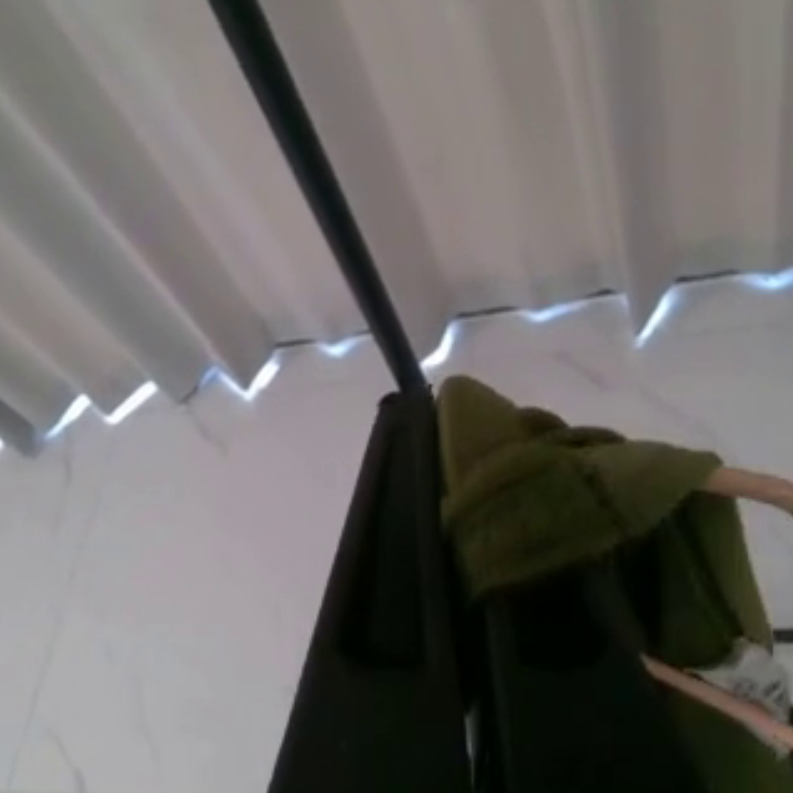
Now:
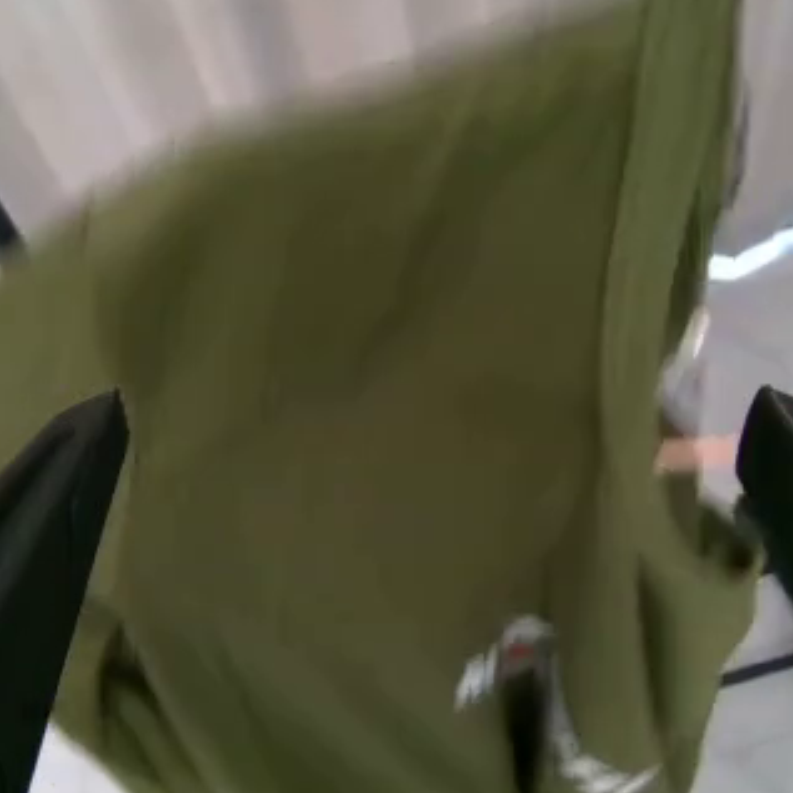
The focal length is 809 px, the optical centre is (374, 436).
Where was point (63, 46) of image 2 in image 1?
out of view
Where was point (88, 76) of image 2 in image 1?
out of view
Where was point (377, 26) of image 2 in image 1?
out of view
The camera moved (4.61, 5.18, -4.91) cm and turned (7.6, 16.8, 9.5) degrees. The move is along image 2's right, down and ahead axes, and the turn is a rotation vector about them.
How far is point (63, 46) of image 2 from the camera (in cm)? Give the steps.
Same point in image 1: out of view, so can't triangulate
Depth by eye ≈ 105.7 cm
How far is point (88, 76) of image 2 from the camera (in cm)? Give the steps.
Same point in image 1: out of view, so can't triangulate
Depth by eye ≈ 109.5 cm
